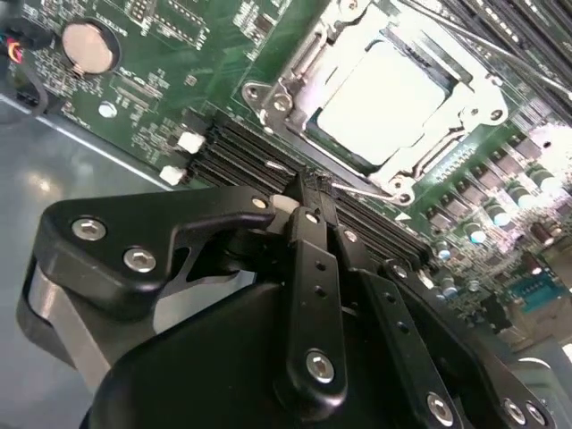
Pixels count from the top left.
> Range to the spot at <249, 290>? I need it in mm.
Looks like 83 millimetres.
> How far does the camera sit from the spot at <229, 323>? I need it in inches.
Roughly 3 inches from the viewpoint.
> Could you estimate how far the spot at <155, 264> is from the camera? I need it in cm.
7 centimetres, roughly.
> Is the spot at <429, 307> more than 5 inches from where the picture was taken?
no
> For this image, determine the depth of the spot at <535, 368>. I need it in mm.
About 193 millimetres from the camera.
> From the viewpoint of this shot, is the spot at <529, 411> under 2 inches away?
no
